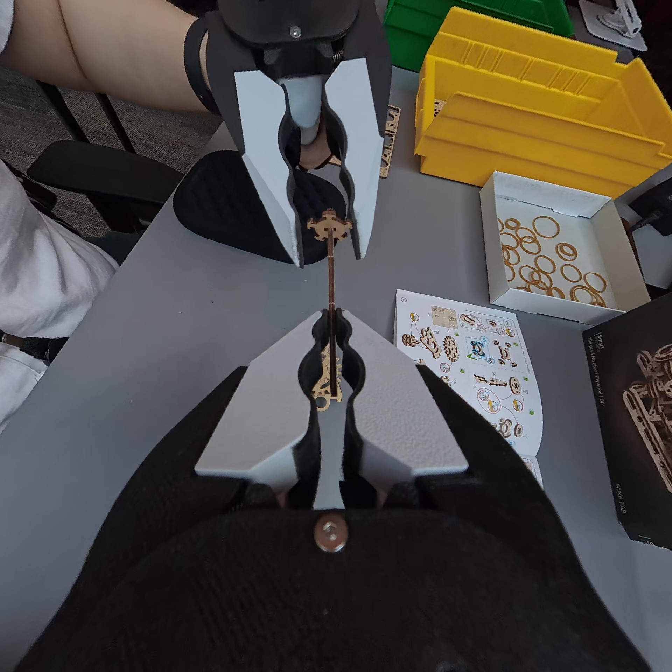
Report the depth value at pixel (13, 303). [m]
about 0.240 m
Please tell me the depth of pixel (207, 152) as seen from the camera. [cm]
about 35.7 cm
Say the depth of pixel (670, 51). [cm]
about 255.7 cm
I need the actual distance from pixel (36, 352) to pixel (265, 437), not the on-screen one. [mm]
about 308 mm
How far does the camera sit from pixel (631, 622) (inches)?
about 8.6 in
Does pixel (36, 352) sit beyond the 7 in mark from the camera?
yes
